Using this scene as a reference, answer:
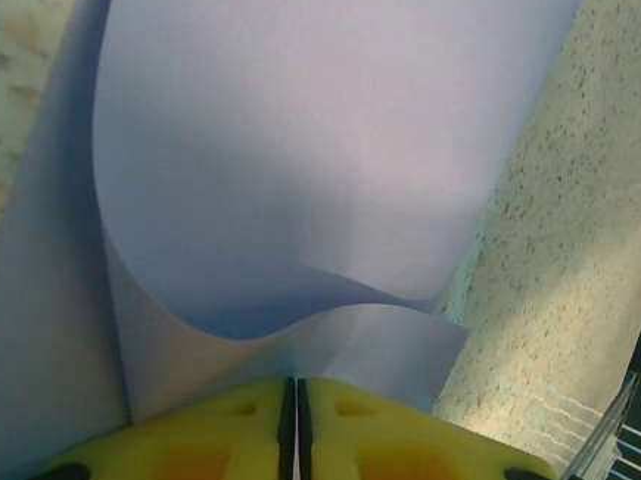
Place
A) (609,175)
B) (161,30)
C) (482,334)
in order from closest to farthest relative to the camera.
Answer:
(161,30) → (482,334) → (609,175)

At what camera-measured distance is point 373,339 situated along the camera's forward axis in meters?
0.116

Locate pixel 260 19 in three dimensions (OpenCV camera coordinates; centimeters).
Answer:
(-0.7, -2.7, 6.9)

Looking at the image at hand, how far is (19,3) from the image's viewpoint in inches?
1.82

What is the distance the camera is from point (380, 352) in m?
0.121

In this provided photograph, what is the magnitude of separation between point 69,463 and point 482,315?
13.1 cm

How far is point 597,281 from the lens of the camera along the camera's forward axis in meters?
0.296

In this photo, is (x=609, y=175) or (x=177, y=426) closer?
(x=177, y=426)

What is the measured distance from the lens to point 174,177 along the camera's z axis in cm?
6.7

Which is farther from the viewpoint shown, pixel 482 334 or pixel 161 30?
pixel 482 334

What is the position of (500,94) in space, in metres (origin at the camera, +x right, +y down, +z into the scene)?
(0.041, -0.033, 0.130)

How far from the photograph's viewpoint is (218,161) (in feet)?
0.235

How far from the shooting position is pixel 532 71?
140mm

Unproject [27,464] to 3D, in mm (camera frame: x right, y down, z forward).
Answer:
(-33, 25, 64)

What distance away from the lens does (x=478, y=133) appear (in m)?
0.128

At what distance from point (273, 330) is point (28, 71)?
0.182 feet

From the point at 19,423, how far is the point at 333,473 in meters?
0.034

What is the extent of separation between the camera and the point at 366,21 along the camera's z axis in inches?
3.33

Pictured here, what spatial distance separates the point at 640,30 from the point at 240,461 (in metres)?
0.218

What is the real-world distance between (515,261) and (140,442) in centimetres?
13.9

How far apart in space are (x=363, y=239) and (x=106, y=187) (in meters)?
0.054

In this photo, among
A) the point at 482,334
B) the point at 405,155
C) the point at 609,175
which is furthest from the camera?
the point at 609,175

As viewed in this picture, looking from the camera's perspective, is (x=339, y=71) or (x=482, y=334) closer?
(x=339, y=71)
